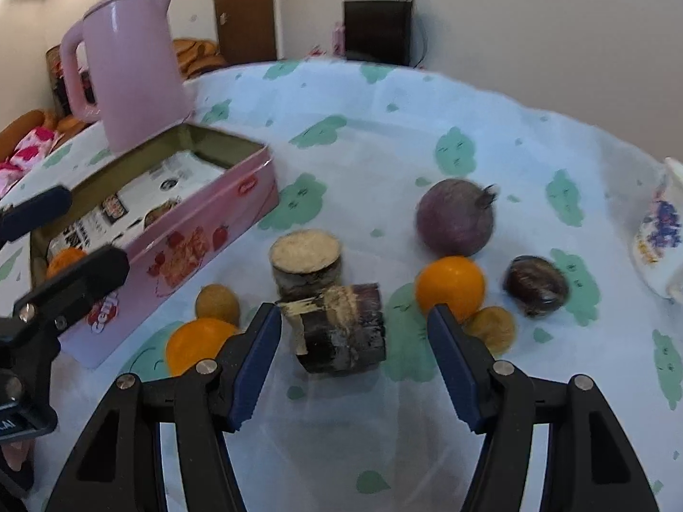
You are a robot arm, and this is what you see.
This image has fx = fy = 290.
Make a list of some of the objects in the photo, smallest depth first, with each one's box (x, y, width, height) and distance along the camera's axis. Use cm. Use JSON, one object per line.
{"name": "orange tangerine", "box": [165, 317, 73, 60], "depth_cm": 10.7}
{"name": "small brown longan", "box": [463, 306, 54, 50], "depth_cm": 12.2}
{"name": "small brown longan", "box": [195, 284, 46, 43], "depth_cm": 13.3}
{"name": "orange tangerine", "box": [415, 256, 71, 68], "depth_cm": 13.5}
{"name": "dark brown chestnut", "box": [504, 255, 65, 62], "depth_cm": 13.5}
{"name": "pink box", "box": [31, 123, 248, 245], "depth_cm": 15.0}
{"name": "black television", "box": [344, 0, 69, 66], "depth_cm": 153.9}
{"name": "brown leather sofa", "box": [174, 38, 54, 42], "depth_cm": 268.7}

